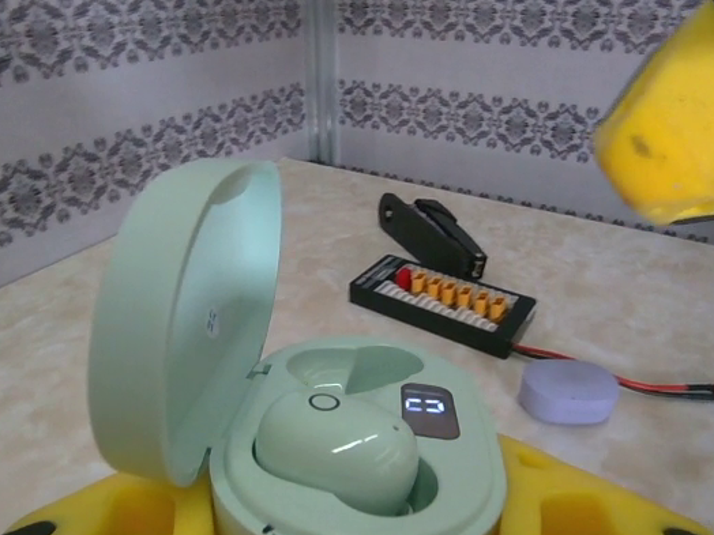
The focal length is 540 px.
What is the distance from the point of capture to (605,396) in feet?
1.083

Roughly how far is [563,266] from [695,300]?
0.114m

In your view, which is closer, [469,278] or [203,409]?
[203,409]

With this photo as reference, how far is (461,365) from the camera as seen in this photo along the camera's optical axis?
39.3 centimetres

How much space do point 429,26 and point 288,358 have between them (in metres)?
0.707

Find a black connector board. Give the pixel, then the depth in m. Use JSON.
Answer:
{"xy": [443, 304], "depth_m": 0.435}

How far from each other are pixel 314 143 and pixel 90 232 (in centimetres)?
40.0

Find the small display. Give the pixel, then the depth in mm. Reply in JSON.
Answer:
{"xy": [428, 411], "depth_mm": 82}

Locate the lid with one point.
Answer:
(183, 319)

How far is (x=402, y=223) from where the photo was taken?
0.552 metres

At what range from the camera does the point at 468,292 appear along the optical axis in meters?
0.439

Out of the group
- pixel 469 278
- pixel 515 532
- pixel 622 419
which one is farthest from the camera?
pixel 469 278

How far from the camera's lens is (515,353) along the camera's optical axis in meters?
0.404

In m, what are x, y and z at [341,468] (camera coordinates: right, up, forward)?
(-0.002, -0.024, 0.063)

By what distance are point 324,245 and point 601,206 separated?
1.236 ft

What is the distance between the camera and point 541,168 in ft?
2.330

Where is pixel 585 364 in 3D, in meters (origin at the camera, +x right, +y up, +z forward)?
(0.151, -0.064, 0.355)

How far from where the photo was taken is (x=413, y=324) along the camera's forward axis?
1.422ft

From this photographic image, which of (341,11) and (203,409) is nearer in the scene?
(203,409)

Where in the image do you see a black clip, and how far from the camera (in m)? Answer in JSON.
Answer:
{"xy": [428, 229], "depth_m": 0.514}

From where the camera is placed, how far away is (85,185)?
21.14 inches

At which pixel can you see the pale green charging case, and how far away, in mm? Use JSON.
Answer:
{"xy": [357, 482], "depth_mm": 62}
